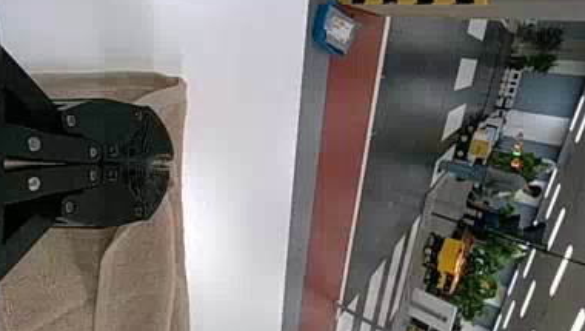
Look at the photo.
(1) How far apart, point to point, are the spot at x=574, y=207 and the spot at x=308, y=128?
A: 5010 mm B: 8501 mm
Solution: B
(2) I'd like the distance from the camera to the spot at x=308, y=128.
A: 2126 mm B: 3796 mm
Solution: A
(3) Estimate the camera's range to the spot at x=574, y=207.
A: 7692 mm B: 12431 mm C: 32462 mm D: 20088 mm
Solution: A
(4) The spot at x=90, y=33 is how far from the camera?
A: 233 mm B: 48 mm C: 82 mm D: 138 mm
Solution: A
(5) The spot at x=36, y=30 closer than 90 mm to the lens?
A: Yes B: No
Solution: B
